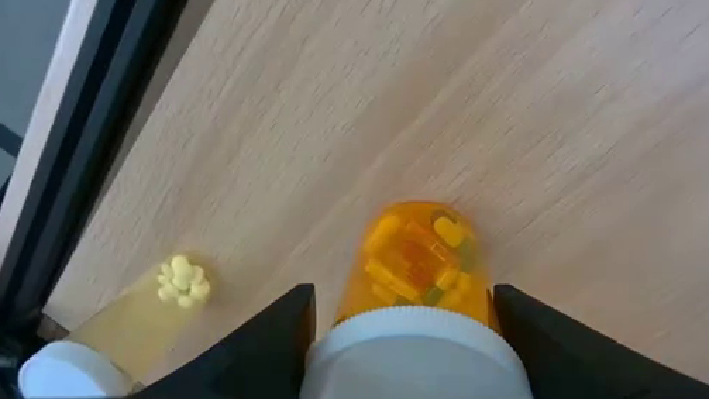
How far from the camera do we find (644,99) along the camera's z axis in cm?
12.1

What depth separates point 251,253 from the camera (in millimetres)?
162

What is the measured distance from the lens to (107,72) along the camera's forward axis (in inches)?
6.98

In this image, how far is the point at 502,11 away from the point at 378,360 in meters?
0.096

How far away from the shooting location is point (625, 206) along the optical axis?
0.430 feet

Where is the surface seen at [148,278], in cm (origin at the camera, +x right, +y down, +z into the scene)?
(-7.9, 3.1, 17.5)

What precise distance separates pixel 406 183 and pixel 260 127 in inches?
1.95

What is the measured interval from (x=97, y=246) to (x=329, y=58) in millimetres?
115

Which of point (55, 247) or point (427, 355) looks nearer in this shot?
point (427, 355)

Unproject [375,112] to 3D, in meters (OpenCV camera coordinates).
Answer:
(0.006, -0.026, 0.138)

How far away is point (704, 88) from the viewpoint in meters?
0.118

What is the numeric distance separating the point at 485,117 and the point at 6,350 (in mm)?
268

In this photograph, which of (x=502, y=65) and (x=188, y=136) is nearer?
(x=502, y=65)

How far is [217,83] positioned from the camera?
0.475 ft

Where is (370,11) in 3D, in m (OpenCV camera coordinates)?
(0.004, -0.052, 0.130)

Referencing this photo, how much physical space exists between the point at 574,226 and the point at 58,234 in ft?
0.714

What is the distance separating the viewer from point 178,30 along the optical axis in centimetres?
17.8

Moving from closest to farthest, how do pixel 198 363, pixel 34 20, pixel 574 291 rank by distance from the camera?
pixel 198 363 < pixel 574 291 < pixel 34 20

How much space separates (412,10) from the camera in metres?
0.127

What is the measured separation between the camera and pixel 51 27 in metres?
1.112

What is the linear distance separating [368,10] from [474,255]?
7.7 cm

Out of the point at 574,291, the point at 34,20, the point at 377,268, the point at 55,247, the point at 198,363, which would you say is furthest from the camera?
the point at 34,20

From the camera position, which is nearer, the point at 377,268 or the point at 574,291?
the point at 377,268
